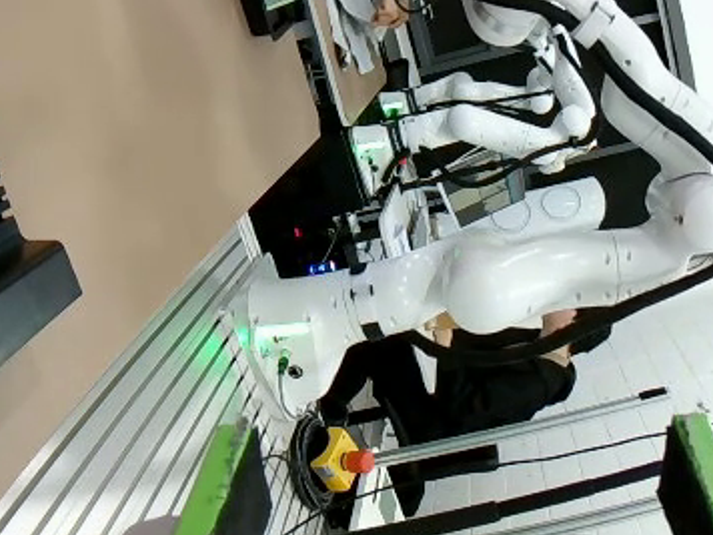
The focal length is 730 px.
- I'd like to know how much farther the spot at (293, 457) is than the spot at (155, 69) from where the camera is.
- 17.0 inches.
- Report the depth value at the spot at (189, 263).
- 23.1 inches.
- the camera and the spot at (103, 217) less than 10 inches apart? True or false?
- False.
